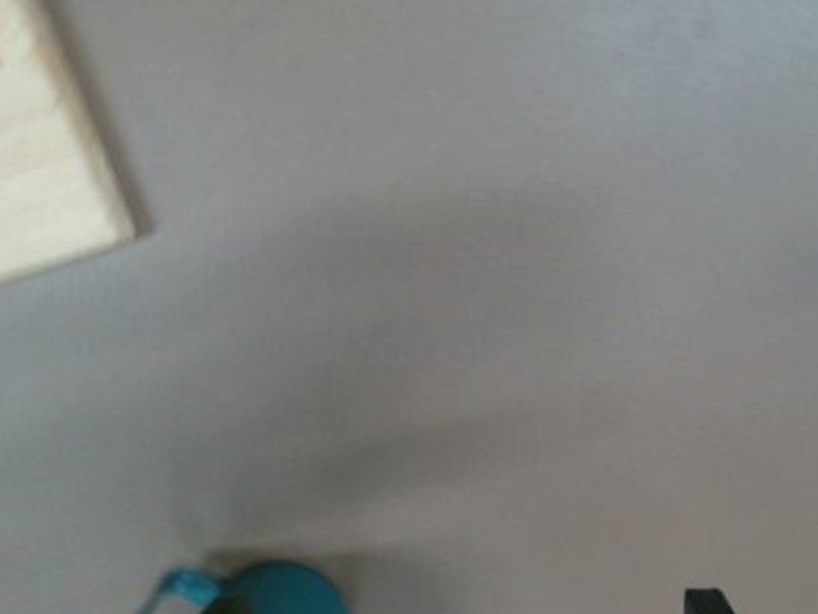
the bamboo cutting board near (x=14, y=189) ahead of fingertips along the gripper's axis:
0.191 m
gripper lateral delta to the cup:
left by 0.099 m
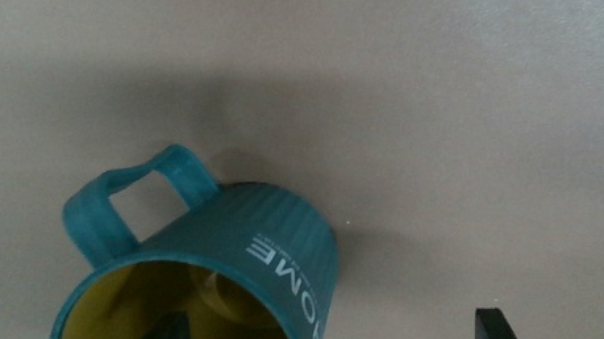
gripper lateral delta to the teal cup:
left by 0.026 m
